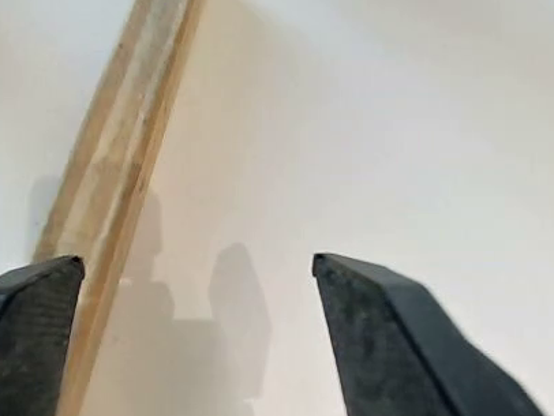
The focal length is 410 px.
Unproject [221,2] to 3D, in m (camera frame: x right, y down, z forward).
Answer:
(-0.025, -0.092, 0.192)

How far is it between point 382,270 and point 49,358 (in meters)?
0.07

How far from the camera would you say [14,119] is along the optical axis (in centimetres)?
14.9

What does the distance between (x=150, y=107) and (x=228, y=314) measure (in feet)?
0.24

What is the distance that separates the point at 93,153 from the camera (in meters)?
0.11

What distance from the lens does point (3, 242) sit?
13.1 centimetres

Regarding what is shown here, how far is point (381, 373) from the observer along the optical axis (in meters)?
0.07

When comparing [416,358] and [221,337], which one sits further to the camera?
[221,337]

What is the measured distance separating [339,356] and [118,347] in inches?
2.98

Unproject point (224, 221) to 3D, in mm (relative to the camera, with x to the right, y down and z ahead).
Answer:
(-20, 5, 152)

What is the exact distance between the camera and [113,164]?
0.12 meters

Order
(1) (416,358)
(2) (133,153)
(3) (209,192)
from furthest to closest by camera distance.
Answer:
1. (3) (209,192)
2. (2) (133,153)
3. (1) (416,358)

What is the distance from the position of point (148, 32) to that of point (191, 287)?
0.09 meters

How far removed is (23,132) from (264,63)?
101mm

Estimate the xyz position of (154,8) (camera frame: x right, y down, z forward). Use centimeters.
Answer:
(-4.0, -6.4, 13.5)

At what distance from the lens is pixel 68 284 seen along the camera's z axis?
0.290ft

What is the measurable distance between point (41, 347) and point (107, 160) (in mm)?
59

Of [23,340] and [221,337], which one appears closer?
[23,340]

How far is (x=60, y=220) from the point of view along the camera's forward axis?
10.6 centimetres

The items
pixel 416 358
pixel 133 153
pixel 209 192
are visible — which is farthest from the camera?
pixel 209 192

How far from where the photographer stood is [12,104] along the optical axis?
151mm

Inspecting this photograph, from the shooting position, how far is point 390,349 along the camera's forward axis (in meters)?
0.07
